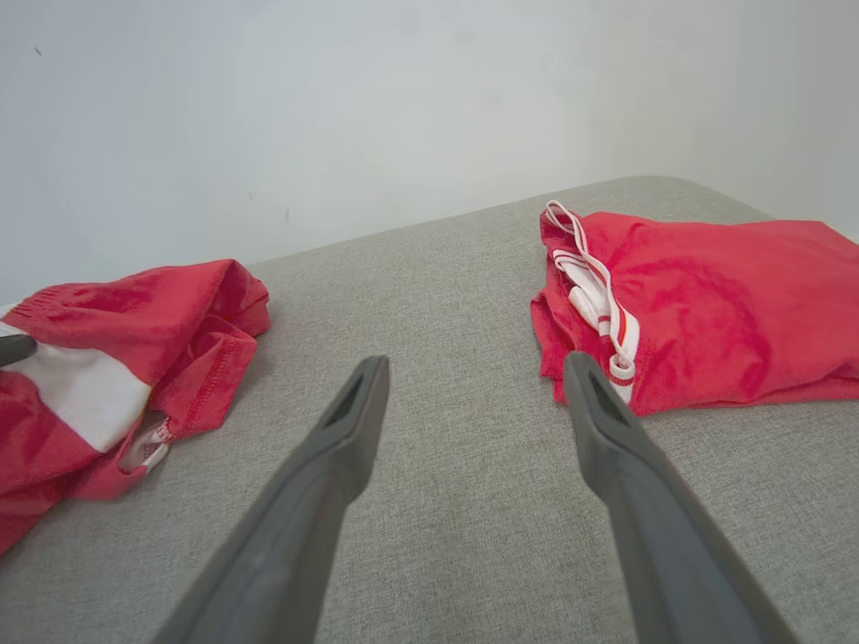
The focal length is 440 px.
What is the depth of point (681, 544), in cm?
6.4
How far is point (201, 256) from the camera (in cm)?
59.7
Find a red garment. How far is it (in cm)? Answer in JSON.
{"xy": [31, 441], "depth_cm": 19.6}
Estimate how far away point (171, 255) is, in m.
0.591
